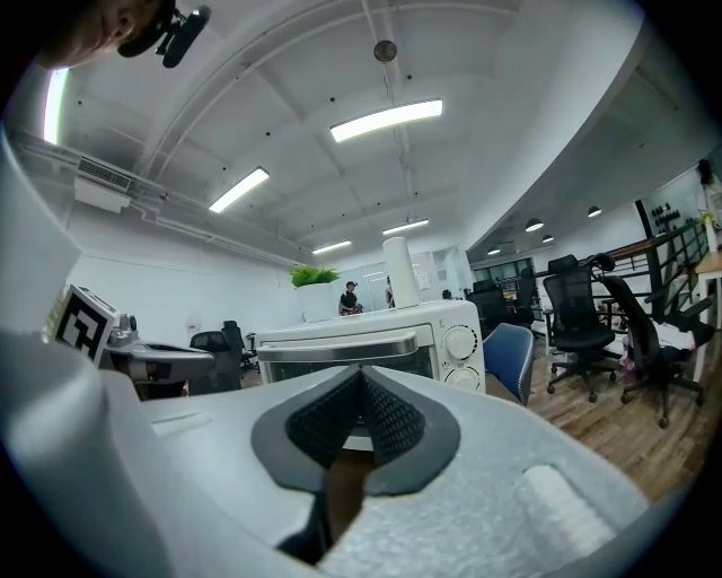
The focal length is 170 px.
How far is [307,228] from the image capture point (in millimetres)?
4966

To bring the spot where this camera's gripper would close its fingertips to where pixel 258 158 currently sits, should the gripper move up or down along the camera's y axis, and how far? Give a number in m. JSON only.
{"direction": "up", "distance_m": 2.214}

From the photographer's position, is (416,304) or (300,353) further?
(416,304)

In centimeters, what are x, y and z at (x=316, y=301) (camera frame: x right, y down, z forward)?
(-11.5, 4.9, 43.3)

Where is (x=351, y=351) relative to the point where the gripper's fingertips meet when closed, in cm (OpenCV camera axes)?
(-0.6, 3.8, 11.2)

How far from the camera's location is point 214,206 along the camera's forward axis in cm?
208.2

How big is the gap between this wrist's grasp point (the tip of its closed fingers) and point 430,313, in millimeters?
162

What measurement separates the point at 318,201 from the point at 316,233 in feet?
5.104

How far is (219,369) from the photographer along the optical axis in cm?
107.3

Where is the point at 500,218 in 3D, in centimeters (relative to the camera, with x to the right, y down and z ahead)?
(266.8, -124.1, 261.3)

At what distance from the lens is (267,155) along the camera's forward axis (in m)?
2.299

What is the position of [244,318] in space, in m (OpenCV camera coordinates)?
(-2.869, 0.879, 3.679)

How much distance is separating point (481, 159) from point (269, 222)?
5.156 meters

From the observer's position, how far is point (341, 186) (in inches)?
139.17

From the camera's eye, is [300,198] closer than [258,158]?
No

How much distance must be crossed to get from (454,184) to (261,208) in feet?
15.921

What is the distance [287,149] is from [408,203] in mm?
3375

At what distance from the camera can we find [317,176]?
3.102m

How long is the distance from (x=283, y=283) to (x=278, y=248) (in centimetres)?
117.2

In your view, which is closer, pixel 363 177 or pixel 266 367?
pixel 266 367

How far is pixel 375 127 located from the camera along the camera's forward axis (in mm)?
1429

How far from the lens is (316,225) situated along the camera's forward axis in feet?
16.078

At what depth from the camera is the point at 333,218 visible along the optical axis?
15.454 feet

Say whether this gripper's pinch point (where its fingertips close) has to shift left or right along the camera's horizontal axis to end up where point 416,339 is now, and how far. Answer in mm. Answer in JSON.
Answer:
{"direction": "right", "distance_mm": 88}

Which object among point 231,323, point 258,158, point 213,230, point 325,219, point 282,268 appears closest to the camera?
point 258,158

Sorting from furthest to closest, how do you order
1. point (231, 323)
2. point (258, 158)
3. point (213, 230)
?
point (231, 323), point (213, 230), point (258, 158)

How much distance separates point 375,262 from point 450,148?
12.137 ft
